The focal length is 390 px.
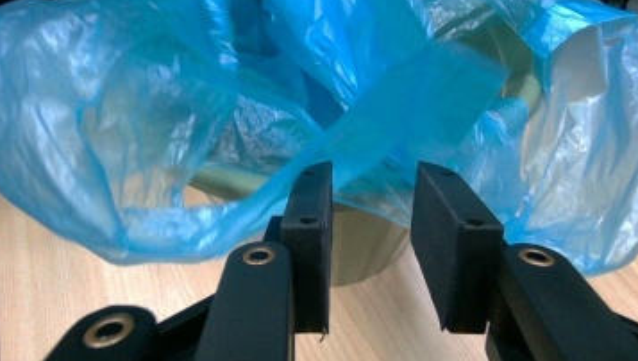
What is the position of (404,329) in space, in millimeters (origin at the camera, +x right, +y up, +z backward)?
(66, -114, -295)

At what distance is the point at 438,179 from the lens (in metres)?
0.090

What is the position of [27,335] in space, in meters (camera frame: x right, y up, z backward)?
(-0.222, -0.118, -0.305)

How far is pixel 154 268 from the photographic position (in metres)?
0.328

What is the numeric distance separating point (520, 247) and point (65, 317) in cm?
35.0

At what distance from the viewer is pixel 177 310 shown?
0.309 meters

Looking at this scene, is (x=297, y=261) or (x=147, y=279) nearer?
(x=297, y=261)

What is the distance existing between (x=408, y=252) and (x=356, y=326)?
75 millimetres

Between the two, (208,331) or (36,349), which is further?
(36,349)

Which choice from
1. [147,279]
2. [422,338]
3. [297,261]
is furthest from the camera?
[147,279]

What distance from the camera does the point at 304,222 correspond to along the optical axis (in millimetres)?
76

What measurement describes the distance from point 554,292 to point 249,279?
0.048 metres

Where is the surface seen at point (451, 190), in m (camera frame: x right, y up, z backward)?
(0.030, -0.002, -0.085)

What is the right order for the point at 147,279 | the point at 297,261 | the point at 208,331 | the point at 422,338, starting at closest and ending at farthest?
the point at 208,331 < the point at 297,261 < the point at 422,338 < the point at 147,279

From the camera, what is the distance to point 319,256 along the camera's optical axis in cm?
7.6

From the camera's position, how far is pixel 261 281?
0.210 ft

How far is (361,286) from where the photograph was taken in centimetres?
31.3

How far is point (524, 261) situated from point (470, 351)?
0.258 metres

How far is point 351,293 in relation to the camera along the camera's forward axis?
31.1 cm

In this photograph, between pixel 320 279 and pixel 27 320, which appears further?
pixel 27 320

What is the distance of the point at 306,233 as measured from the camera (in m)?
0.074

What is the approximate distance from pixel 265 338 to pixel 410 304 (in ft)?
0.902

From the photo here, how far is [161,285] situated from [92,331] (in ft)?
0.945
